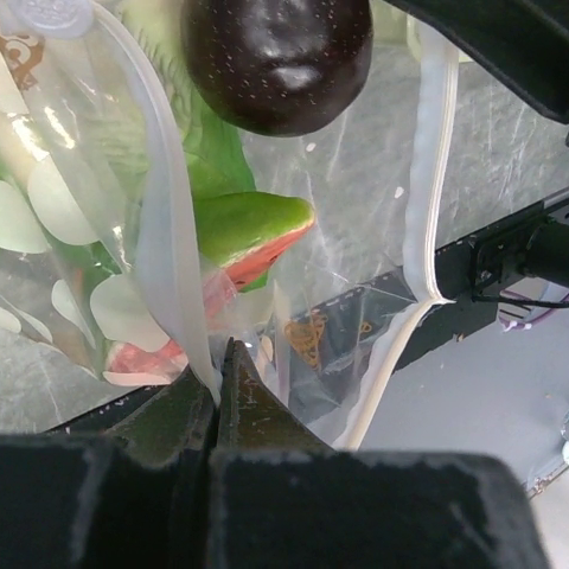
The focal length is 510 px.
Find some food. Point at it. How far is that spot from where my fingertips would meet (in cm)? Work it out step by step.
Where the fingertips would meet: at (227, 348), depth ≈ 14.9 cm
Food: at (276, 52), depth ≈ 15.1 cm
Forward = object depth - fingertip depth = 15.1 - 14.9 = 0.2 cm
Right of the fingertips ≈ 1.4 cm
Down from the fingertips ≈ -8.7 cm
Straight-line distance = √(forward² + right² + down²) = √(0.2² + 1.4² + (-8.7)²) = 8.8 cm
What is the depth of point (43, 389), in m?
0.34
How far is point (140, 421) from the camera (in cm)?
8.7
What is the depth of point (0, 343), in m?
0.31
